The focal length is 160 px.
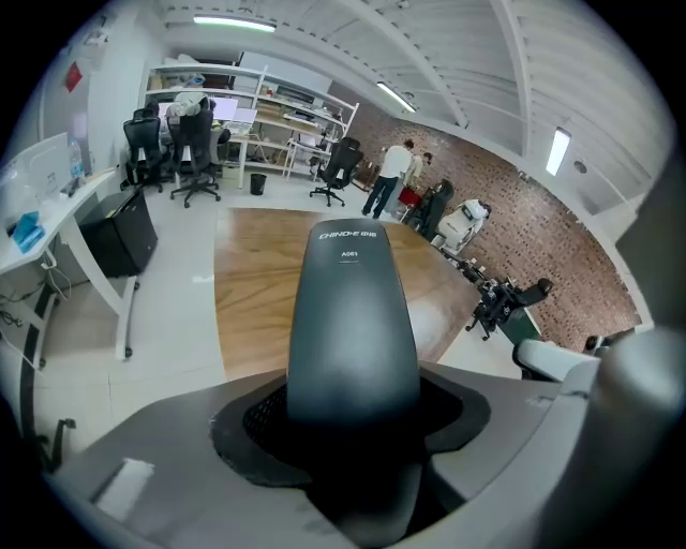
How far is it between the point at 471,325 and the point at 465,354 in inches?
21.17

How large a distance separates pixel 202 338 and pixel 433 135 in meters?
4.853

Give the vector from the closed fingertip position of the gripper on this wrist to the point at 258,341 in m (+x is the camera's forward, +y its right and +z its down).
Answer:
(0.084, -0.126, 0.036)

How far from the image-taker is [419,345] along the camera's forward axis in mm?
296

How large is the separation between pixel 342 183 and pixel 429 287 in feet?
7.628

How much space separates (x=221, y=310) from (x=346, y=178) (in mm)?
2562

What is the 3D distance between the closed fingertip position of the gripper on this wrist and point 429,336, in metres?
0.292

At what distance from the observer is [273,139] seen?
8.189ft

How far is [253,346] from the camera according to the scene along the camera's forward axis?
0.612ft

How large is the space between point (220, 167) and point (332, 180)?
5.833 ft

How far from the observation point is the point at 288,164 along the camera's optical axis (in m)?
2.662

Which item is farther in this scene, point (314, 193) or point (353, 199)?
point (353, 199)

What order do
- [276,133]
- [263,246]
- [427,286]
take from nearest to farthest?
[263,246], [427,286], [276,133]

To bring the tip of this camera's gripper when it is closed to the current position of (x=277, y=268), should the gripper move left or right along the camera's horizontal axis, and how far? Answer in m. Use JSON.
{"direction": "left", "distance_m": 0.141}

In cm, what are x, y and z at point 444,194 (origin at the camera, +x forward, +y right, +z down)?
(117.0, 83.5, -69.3)

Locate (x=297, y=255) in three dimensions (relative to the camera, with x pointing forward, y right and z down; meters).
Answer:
(0.343, -0.107, -0.044)

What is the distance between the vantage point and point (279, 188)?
89.89 inches

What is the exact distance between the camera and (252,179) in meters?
1.724

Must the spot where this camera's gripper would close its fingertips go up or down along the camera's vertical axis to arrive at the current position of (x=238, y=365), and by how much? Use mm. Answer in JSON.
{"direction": "down", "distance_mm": 58}

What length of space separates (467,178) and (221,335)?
12.858 ft

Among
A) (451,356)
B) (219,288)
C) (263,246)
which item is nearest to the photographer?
(219,288)

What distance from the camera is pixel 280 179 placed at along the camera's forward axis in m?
2.619

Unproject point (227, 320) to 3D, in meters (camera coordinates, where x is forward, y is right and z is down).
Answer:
(0.194, -0.167, 0.063)

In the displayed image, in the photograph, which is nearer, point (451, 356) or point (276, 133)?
point (451, 356)

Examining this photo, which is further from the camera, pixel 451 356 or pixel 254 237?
pixel 451 356

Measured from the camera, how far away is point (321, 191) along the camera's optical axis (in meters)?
2.513

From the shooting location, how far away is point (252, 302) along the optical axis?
0.229 m
